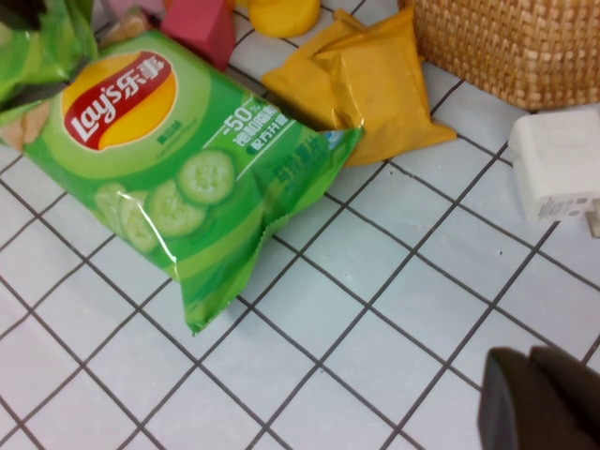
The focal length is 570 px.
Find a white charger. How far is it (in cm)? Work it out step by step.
Location: (558, 159)
Opposite edges: (554, 112), (554, 220)
Size in the image = 220 − 112 = 108 px
Actual size ≈ 5.8 cm
Distance from the camera = focal length × actual size / size in the image = 570 × 5.8 / 108 = 30.6 cm
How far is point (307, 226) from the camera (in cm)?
32.6
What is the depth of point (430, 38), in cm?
36.2
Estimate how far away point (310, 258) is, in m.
0.316
